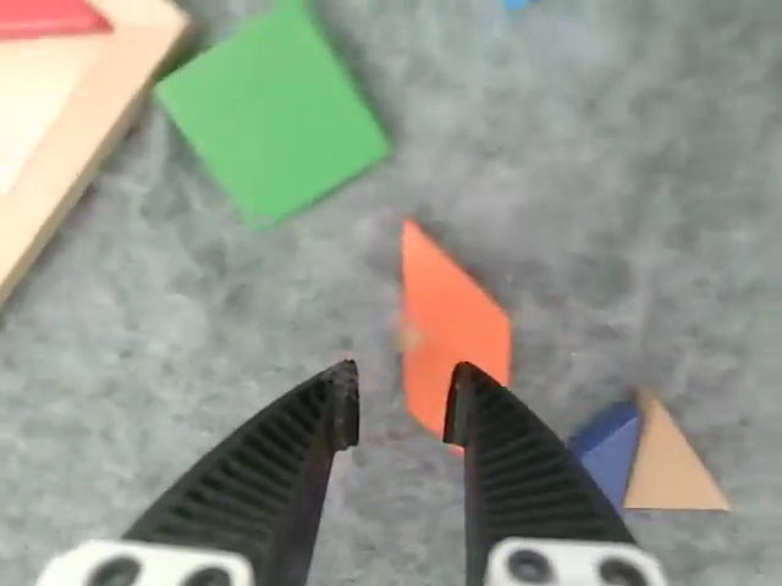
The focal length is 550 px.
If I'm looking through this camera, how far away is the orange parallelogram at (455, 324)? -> 0.135 meters
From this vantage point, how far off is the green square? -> 0.115 meters
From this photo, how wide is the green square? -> 0.035 meters
